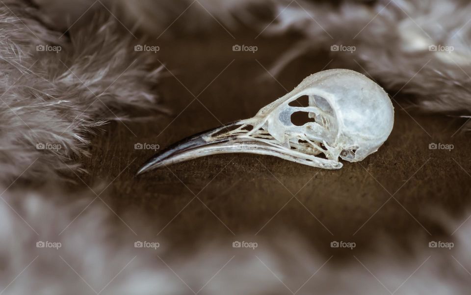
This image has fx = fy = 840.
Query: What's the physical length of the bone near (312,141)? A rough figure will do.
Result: approx. 4 centimeters
